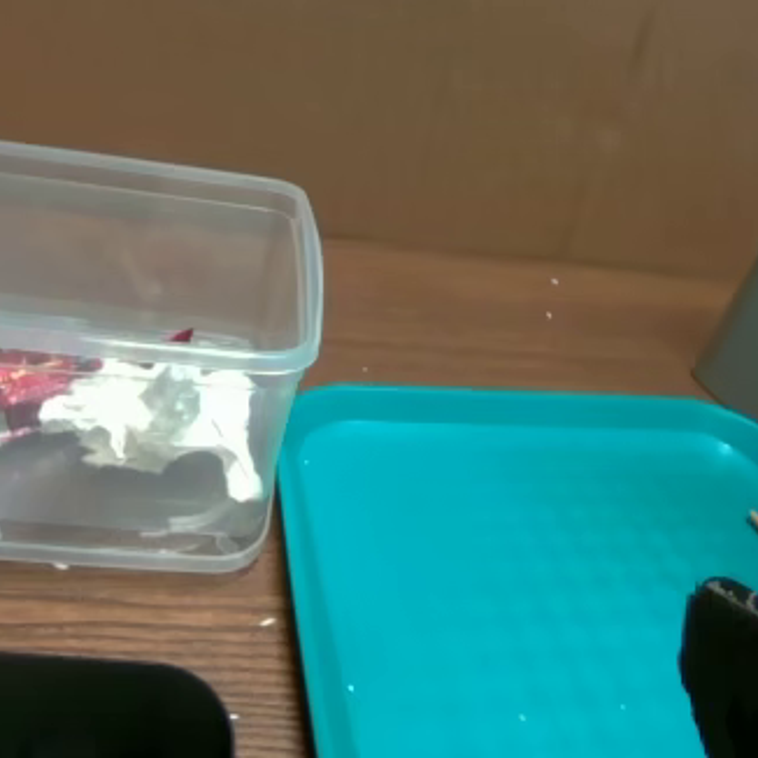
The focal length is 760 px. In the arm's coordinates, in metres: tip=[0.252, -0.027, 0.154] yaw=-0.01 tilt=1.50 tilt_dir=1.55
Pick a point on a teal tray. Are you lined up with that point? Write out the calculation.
Teal tray: at (512, 521)
Going straight down, the gripper lands: below the picture
Offset right in the picture ≈ 0.119 m
Offset up in the picture ≈ 0.206 m
Picture right, in the arm's axes = (cos(yaw), sin(yaw)) = (cos(-0.01), sin(-0.01)) = (1.000, -0.010)
Picture up, in the arm's axes = (-sin(yaw), cos(yaw)) = (0.010, 1.000)
Move = offset right * picture right + offset up * picture up = 0.119 * (1.000, -0.010) + 0.206 * (0.010, 1.000) = (0.121, 0.205) m
New position = tip + move = (0.252, -0.027) + (0.121, 0.205) = (0.373, 0.178) m
Length of the move = sqrt(0.121^2 + 0.205^2) = 0.238 m
Lined up (within 0.02 m)? 0.238 >= 0.02, so no
